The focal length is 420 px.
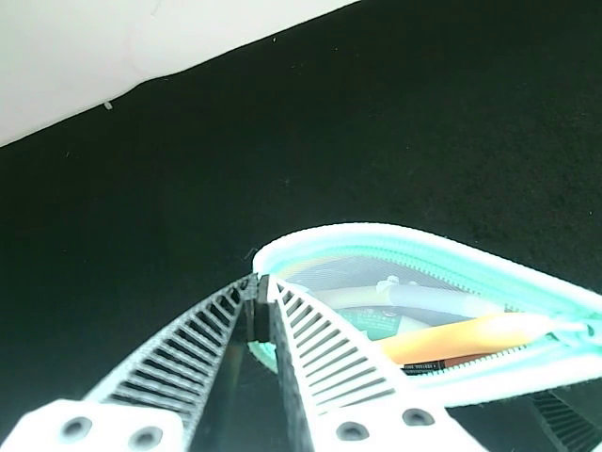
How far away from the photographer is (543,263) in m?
0.284

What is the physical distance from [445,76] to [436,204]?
0.308 feet

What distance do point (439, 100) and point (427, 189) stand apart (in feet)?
0.217

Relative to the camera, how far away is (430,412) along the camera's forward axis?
0.256 feet

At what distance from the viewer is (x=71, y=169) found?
35.3 centimetres

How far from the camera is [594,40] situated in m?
0.295

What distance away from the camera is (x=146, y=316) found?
326mm

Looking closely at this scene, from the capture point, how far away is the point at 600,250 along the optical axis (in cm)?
27.9

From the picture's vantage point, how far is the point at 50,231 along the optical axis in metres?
0.349

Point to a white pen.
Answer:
(433, 299)

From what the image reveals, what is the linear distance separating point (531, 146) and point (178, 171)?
10.24 inches

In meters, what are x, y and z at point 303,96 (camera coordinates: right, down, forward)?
(0.002, -0.099, 0.325)

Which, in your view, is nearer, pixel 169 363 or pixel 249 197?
pixel 169 363

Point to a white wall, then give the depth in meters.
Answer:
[114, 48], 0.354 meters

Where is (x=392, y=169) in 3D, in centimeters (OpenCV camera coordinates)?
(6.7, -4.1, 30.7)

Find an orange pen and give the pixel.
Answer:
(470, 333)

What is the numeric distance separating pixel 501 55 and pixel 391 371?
0.952ft

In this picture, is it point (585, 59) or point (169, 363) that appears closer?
point (169, 363)

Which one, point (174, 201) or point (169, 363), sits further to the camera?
point (174, 201)

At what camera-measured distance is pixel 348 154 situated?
0.314m
